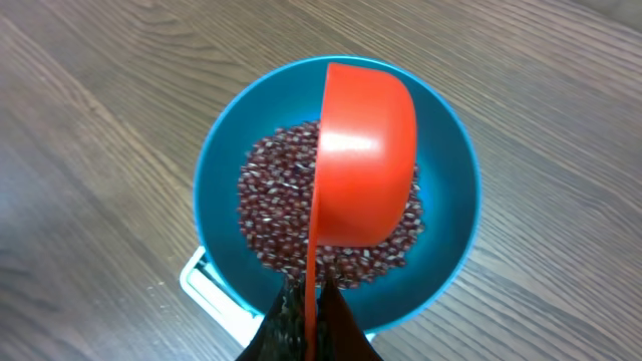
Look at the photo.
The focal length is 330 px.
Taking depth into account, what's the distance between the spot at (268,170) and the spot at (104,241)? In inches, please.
7.4 in.
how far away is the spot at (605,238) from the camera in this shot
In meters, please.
0.258 m.
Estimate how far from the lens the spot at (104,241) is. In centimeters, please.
30.5 cm.
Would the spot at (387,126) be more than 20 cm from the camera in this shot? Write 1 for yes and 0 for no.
0
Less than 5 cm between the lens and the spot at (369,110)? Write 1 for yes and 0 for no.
0
